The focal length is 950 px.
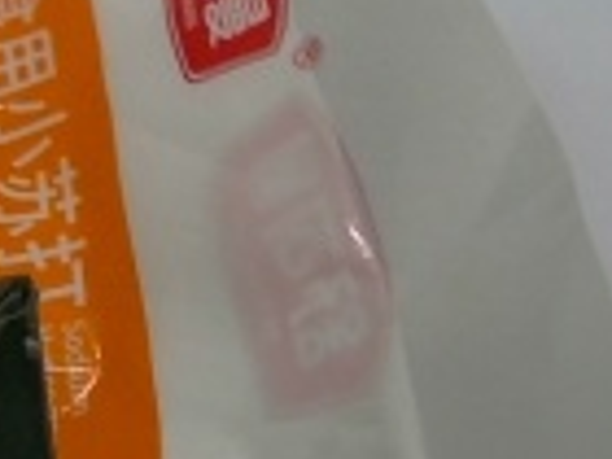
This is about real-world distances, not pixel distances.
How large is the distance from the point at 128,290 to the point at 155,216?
0.47 inches

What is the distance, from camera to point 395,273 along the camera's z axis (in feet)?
0.383

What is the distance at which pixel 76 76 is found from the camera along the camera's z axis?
16.4cm

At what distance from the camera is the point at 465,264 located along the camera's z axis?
0.110m

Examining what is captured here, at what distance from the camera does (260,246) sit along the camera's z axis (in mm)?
132

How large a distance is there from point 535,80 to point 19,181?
10.4 cm

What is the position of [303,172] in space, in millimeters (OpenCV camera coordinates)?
(0, -8, 132)

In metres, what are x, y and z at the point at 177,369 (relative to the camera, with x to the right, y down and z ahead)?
(-0.017, 0.019, 0.131)

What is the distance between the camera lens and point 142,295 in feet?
0.455

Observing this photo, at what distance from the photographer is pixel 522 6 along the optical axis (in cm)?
20.6

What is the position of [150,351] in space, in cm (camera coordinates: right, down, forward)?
(-2.1, 1.7, 13.4)

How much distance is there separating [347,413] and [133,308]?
4.0 centimetres

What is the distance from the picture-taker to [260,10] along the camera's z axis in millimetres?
150

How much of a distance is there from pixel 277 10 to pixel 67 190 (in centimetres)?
4.3

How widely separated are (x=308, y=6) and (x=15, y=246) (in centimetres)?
5.7

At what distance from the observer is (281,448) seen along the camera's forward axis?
11.6 centimetres

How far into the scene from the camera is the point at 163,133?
15.1cm

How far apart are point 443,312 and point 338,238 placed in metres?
0.020
